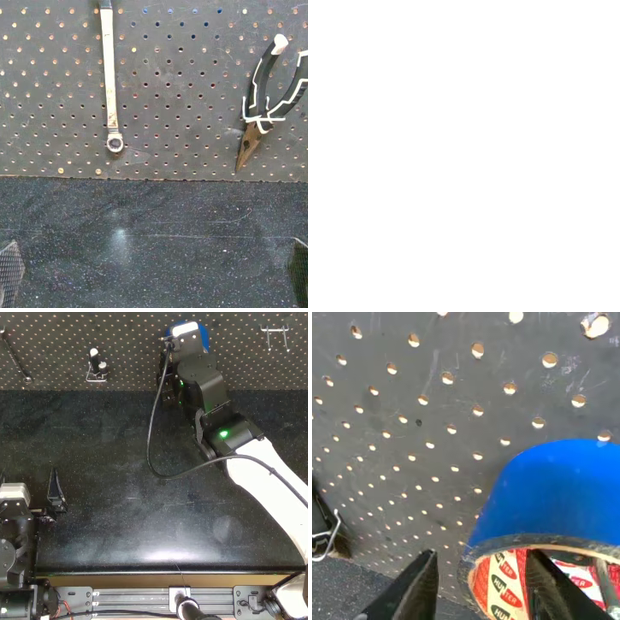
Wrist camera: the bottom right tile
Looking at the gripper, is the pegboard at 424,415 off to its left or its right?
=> Left.
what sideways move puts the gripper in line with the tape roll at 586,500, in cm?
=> Right 3.1 cm.
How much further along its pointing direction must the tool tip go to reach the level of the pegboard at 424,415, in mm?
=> Around 53 mm.
